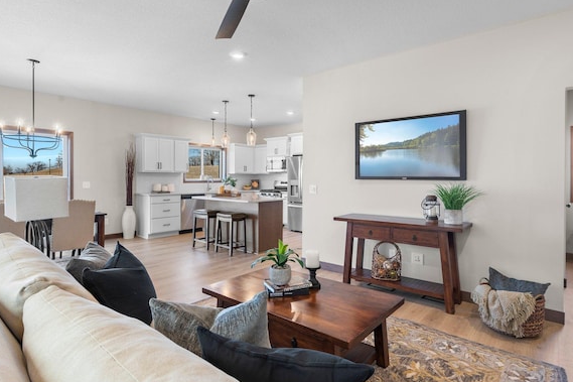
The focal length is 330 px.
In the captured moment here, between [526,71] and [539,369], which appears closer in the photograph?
[539,369]

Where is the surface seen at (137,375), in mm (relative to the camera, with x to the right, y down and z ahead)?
(-254, 315, 578)

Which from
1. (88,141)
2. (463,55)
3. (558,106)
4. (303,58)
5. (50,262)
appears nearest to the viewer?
(50,262)

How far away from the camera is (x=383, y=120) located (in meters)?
3.74

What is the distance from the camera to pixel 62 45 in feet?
11.7

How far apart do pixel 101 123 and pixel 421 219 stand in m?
5.92

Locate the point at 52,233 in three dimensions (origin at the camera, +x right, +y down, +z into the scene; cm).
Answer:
(-288, 52, 418)

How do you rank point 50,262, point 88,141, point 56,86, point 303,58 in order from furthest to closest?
point 88,141
point 56,86
point 303,58
point 50,262

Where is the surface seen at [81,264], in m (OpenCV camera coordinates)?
(-1.03, 0.37, 1.70)

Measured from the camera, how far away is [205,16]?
2864mm

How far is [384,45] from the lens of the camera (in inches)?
134

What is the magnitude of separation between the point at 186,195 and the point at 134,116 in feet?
6.26

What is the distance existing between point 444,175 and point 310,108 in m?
1.98

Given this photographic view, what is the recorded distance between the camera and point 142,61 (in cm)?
399

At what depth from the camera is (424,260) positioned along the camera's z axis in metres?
3.47

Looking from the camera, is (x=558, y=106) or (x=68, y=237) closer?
(x=558, y=106)

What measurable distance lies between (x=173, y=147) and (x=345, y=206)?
4.55 m

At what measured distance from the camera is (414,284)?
3256 mm

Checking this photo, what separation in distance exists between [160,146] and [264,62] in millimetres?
3839

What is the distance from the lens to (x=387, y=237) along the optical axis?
3322mm

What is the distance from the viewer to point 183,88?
5147 mm

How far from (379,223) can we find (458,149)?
42.2 inches

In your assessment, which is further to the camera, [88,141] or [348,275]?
[88,141]
